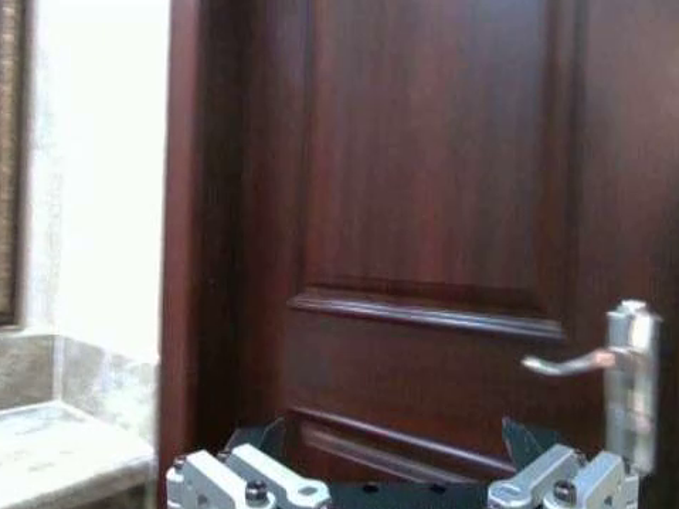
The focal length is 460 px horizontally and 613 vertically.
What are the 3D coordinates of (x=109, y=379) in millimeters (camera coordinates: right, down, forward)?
(-434, 178, 893)

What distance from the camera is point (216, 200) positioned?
2.622 ft

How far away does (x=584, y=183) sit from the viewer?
0.51m

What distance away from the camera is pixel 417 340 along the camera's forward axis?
63.5 cm

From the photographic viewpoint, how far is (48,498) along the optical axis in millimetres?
672

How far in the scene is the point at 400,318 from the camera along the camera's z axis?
652 millimetres

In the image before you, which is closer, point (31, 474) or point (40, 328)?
point (31, 474)

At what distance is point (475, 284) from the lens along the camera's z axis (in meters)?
0.59

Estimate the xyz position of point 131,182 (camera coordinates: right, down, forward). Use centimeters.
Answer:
(-39.6, -10.3, 91.1)

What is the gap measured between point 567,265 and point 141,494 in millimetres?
729

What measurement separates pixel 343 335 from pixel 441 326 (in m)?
0.16

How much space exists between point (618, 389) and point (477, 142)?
0.917ft

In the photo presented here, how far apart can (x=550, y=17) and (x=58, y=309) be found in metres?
1.04

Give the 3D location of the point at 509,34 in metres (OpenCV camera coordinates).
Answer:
(0.216, -0.209, 0.576)

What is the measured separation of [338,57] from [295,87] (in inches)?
3.55

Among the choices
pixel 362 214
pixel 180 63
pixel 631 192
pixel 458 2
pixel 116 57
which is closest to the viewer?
pixel 631 192

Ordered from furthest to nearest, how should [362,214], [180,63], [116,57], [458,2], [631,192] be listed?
[116,57]
[180,63]
[362,214]
[458,2]
[631,192]

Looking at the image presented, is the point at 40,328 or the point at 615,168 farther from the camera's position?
the point at 40,328

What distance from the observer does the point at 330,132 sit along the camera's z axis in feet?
2.44

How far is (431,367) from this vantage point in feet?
2.03

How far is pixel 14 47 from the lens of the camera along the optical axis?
3.076 ft

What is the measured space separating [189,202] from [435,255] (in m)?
0.41

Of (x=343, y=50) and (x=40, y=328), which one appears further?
(x=40, y=328)
